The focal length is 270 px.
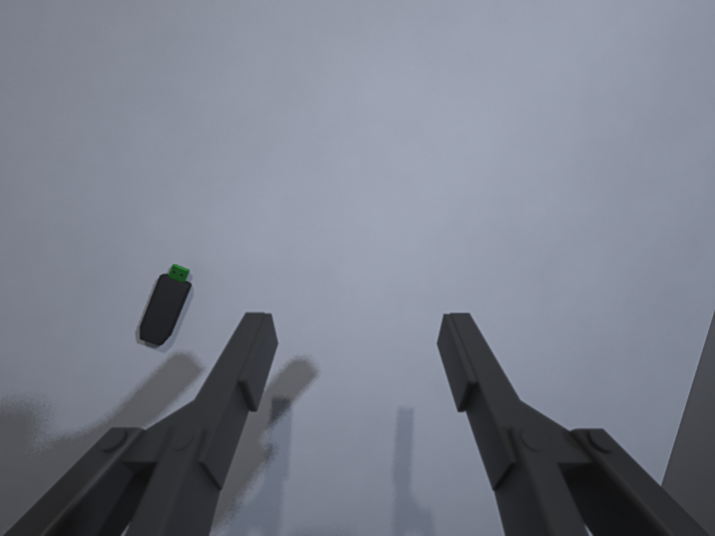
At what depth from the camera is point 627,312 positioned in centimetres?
18.6

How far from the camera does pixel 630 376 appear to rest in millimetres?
200

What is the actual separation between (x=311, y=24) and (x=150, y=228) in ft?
0.398

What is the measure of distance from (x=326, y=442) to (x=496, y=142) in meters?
0.205

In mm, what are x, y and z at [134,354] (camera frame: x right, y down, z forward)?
(-119, 47, 147)

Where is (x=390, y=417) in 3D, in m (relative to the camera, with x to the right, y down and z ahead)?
(0.022, 0.098, 0.179)

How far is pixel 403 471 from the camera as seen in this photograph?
0.192 meters

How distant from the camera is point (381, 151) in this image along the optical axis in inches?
5.52

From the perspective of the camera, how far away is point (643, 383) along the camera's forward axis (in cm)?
20.4

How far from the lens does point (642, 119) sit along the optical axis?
156 mm

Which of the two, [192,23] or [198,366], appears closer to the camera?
[192,23]

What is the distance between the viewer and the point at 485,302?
0.169 metres

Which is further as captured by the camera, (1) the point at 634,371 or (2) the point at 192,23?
(1) the point at 634,371

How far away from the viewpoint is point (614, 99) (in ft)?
0.495

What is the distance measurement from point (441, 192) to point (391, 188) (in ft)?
0.091

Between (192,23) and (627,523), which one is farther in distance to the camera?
(192,23)

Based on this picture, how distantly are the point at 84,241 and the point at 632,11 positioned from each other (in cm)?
29.7
